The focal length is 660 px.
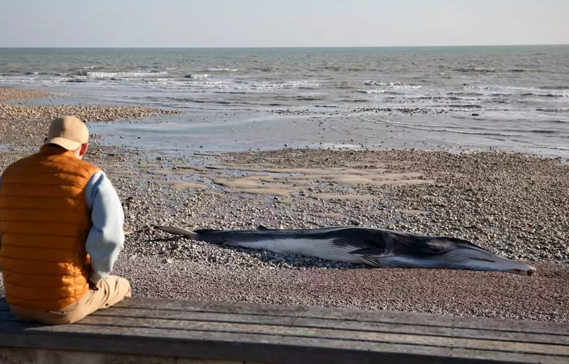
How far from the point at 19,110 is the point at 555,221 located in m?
19.7

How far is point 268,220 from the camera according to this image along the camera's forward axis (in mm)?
9254

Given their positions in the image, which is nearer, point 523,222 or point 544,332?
point 544,332

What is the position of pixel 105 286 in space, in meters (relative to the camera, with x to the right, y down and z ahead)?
(-1.01, 0.59, 3.71)

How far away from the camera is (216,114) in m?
24.7

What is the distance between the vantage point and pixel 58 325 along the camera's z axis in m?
3.50

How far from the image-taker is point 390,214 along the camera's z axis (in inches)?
381

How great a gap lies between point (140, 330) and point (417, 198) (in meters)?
7.91

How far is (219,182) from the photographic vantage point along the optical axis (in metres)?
12.0

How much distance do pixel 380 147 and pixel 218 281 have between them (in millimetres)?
11040

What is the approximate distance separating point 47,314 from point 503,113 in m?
24.4

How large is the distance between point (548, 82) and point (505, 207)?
35.3 metres

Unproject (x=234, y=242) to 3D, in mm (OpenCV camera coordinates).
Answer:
(-599, 717, 7819)

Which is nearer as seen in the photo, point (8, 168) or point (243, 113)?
point (8, 168)

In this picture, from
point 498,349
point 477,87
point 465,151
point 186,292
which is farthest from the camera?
point 477,87

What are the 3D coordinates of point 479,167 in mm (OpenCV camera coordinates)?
(4081, -296, 13843)

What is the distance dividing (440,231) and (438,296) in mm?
2916

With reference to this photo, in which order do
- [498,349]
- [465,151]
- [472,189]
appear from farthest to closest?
[465,151] → [472,189] → [498,349]

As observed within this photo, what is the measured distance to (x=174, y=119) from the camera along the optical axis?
903 inches

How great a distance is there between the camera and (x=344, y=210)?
10.0 metres

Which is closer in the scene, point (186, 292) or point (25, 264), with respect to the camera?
point (25, 264)

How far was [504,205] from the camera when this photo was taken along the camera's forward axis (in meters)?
10.2

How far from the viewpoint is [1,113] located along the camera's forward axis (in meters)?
21.9
